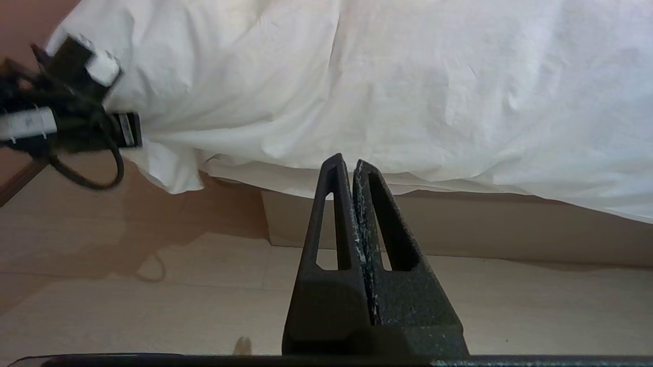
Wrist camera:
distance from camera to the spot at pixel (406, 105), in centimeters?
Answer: Looks like 45 cm.
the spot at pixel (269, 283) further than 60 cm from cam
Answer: Yes
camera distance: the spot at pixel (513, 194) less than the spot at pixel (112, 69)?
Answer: No
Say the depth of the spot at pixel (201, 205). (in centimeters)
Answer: About 102 cm from the camera.
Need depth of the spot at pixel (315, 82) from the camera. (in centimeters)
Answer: It's 47 cm away.
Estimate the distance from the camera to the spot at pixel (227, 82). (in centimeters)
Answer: Somewhere near 45 cm.
